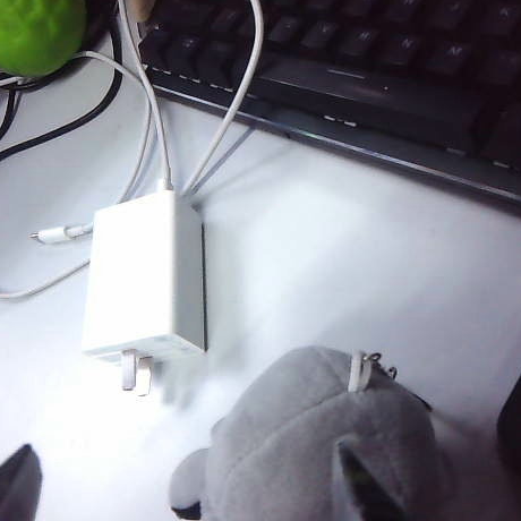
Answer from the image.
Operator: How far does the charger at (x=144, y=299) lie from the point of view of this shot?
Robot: Approx. 20.6 centimeters.
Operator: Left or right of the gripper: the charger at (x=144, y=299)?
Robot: Left.
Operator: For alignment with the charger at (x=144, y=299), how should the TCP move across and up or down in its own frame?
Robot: 2.9 centimeters to the left and 4.4 centimeters down.
